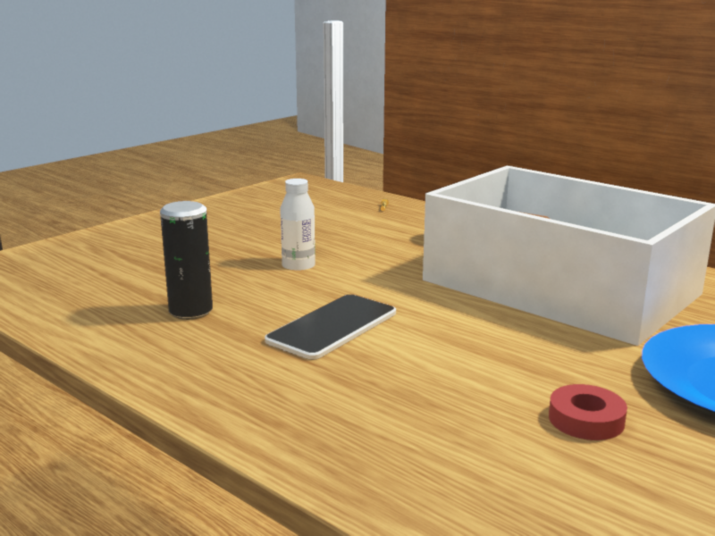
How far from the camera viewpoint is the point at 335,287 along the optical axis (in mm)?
1074

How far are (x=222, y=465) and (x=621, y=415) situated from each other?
35.9 centimetres

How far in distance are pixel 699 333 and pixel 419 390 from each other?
1.091 ft

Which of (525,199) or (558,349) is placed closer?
(558,349)

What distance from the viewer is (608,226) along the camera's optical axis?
110.8 cm

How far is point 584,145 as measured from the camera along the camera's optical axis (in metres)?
1.52

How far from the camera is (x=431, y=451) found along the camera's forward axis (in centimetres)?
71.9

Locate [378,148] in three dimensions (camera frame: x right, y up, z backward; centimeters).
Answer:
(14.4, 81.7, -559.8)

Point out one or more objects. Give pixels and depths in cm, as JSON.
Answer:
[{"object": "bottle", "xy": [298, 227], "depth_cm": 111.0}, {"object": "phone", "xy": [330, 326], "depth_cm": 94.1}]

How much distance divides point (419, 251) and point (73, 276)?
0.49 metres

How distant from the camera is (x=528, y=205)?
1181 mm

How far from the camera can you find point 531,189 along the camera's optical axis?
3.841 feet

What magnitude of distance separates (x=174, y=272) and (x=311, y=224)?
233 mm

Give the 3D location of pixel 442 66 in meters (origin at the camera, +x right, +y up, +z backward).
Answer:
(0.175, 0.414, -1.680)

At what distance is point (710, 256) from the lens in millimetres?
1421

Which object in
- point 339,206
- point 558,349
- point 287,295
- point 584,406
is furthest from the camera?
point 339,206

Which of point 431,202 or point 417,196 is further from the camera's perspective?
point 417,196

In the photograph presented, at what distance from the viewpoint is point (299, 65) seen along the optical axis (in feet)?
19.90
